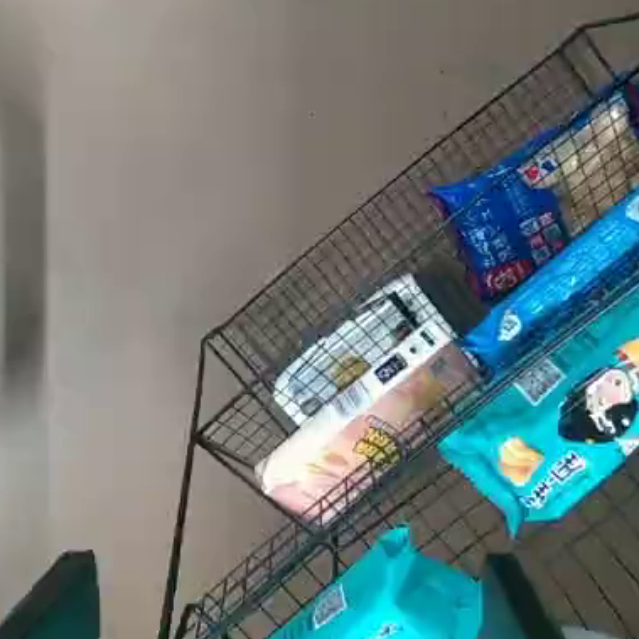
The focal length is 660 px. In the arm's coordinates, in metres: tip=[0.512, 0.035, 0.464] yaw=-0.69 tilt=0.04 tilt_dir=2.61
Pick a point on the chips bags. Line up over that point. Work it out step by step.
Chips bags: at (616, 403)
Spot straight below the gripper: (339, 335)
Gap right in the picture ~ 0.103 m
Gap up in the picture ~ 0.020 m (as if seen from straight overhead; perspective puts the point's pixel below the landing spot)
Picture right, in the arm's axes = (cos(yaw), sin(yaw)) = (cos(-0.69), sin(-0.69)) = (0.771, -0.637)
Picture up, in the arm's axes = (-sin(yaw), cos(yaw)) = (0.637, 0.771)
Move = gap right * picture right + gap up * picture up = 0.103 * (0.771, -0.637) + 0.020 * (0.637, 0.771) = (0.092, -0.050) m
Target = tip + move = (0.512, 0.035) + (0.092, -0.050) = (0.604, -0.015) m
Length of the move = sqrt(0.092**2 + (-0.050)**2) = 0.105 m
Lined up before the move (within 0.02 m)? 0.105 >= 0.02, so no
